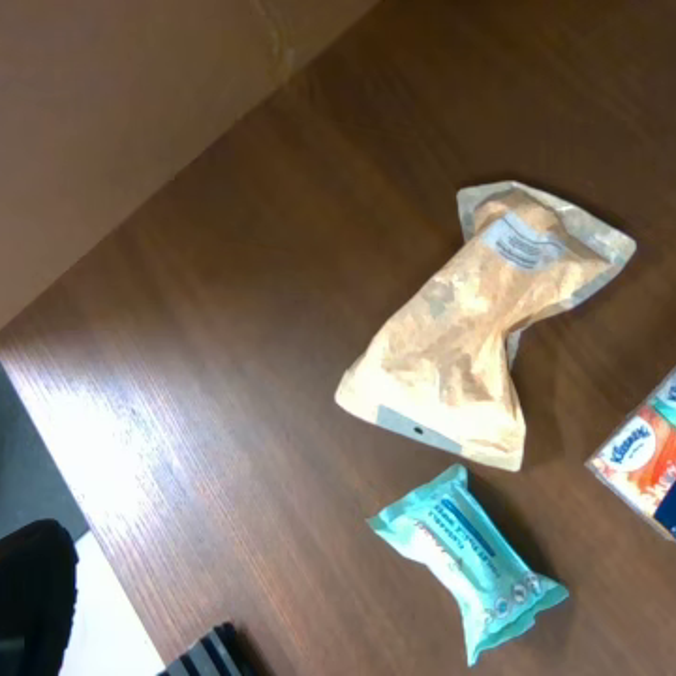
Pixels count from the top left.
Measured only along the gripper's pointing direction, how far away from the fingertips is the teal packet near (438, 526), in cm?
24.1 centimeters
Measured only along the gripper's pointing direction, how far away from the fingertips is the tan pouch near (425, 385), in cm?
31.7 centimeters
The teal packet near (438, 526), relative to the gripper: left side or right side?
right
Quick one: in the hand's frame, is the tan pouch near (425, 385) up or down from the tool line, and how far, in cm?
15.5 centimeters down
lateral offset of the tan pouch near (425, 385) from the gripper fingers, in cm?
0.6 centimeters right
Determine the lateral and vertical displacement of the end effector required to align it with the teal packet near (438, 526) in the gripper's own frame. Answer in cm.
1.5 centimeters right / 22.0 centimeters down
